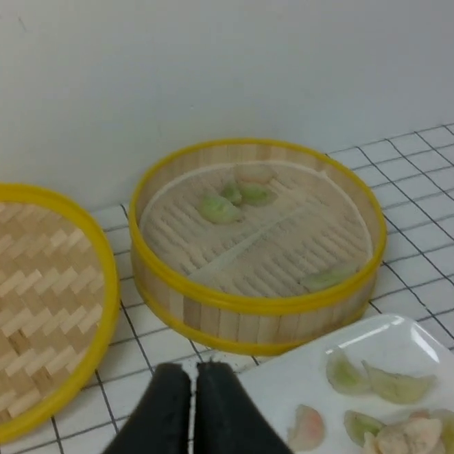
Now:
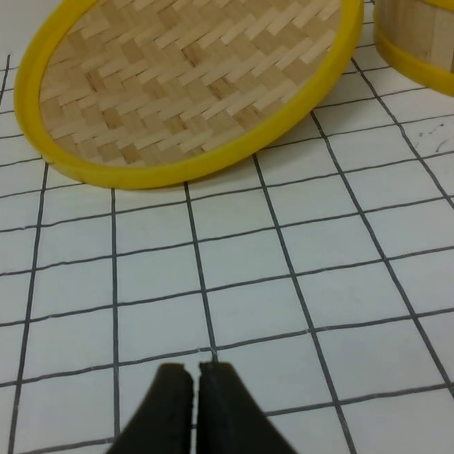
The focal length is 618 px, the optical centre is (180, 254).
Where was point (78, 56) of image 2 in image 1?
out of view
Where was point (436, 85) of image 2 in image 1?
[175, 327]
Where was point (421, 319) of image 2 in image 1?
out of view
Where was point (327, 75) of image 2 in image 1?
[97, 353]
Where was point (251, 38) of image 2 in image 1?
[39, 293]
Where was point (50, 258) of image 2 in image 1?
out of view
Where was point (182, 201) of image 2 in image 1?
out of view
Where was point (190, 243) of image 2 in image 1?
out of view
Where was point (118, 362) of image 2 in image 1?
out of view
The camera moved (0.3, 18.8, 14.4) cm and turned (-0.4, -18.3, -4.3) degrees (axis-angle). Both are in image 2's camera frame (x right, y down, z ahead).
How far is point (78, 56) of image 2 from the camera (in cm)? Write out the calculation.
In image 1: out of view, so can't triangulate
Depth ≈ 49.9 cm
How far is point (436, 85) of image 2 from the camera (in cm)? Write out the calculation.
In image 1: (175, 327)
Lens distortion: small
Without the rotation = (175, 327) rotated by (0.4, 18.3, 4.3) degrees = (373, 333)
Disparity in y = 333 − 85 = 248 px
Pixels from centre = 333 − 254 = 79 px
Depth = (focal length × move down − pixels from centre × move ahead) / disparity = (618 × 18.8 − 79 × 14.4) / 248 = (11618.4 − 1137.6) / 248 = 10480.8 / 248 = 42.3 cm
